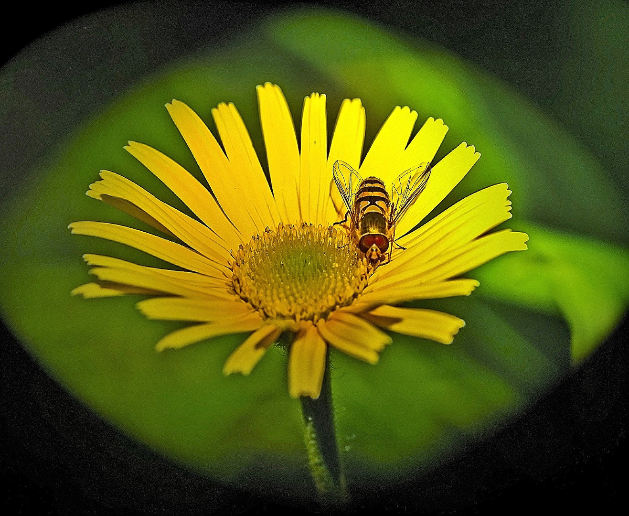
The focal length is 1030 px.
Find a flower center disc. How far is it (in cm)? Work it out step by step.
Location: (299, 271)
Opposite edges: (232, 276), (366, 269)
Size in the image = sqrt((366 - 232)**2 + (276 - 269)**2) = 134 px
True size ~ 1.5 cm
Depth = focal length * true size / size in the image = 1030 * 1.5 / 134 = 11.5 cm
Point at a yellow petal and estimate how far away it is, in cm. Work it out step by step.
Location: (150, 245)
Opposite edges: (71, 222), (224, 268)
Size in the image = sqrt((224 - 71)**2 + (268 - 222)**2) = 160 px
True size ~ 1.8 cm
Depth = focal length * true size / size in the image = 1030 * 1.8 / 160 = 11.6 cm
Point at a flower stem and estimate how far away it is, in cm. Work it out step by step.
Location: (324, 443)
Opposite edges: (327, 351), (330, 503)
Size in the image = sqrt((330 - 327)**2 + (503 - 351)**2) = 152 px
True size ~ 1.6 cm
Depth = focal length * true size / size in the image = 1030 * 1.6 / 152 = 10.8 cm
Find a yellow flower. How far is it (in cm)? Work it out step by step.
Location: (296, 236)
Opposite edges: (73, 230), (526, 236)
Size in the image = sqrt((526 - 73)**2 + (236 - 230)**2) = 453 px
True size ~ 5.2 cm
Depth = focal length * true size / size in the image = 1030 * 5.2 / 453 = 11.8 cm
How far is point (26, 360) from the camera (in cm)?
11.8
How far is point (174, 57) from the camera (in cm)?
15.6
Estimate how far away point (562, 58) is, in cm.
14.9
